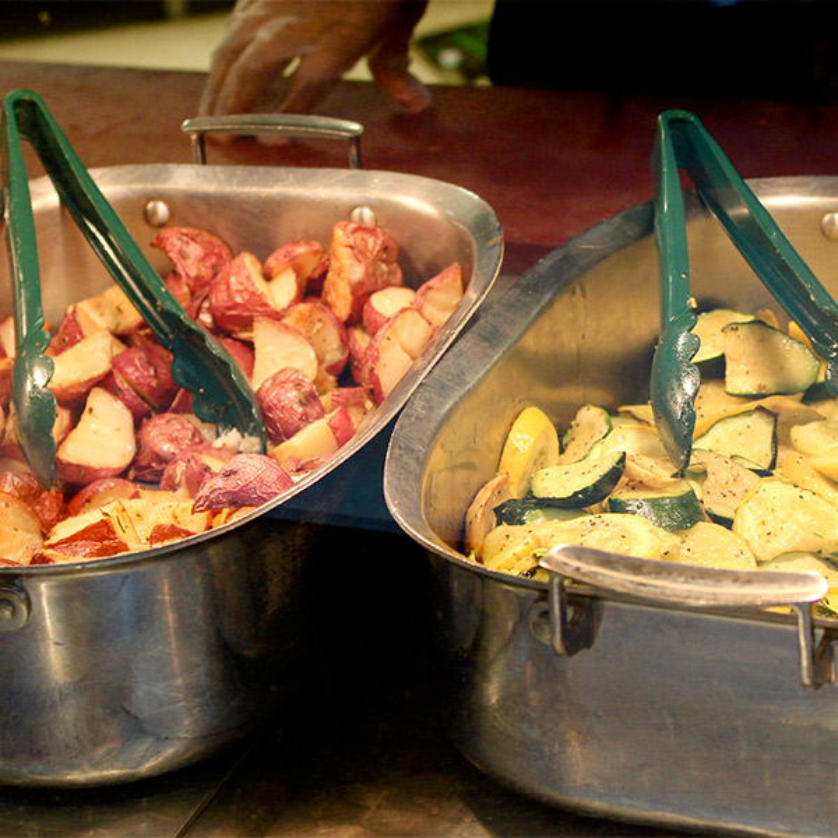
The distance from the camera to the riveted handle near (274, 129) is 1.063m.
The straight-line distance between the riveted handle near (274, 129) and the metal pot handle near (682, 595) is 0.536m.
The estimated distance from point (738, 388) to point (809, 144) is 0.253m.
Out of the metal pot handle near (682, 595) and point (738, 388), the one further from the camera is point (738, 388).
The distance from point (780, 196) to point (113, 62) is 0.516m.
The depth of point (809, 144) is 1.097m.
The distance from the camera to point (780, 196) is 1.007m.
